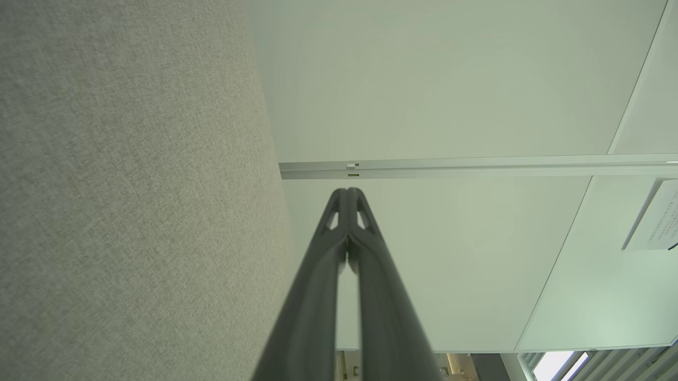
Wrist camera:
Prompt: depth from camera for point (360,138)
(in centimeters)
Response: Roughly 74.9 centimeters

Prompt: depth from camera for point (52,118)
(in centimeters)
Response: Roughly 12.0 centimeters

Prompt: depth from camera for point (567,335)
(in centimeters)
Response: Roughly 108.5 centimeters

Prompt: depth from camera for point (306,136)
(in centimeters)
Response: Roughly 75.5 centimeters

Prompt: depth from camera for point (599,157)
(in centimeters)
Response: Roughly 70.2 centimeters

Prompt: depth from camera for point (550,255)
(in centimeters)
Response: Roughly 90.6 centimeters

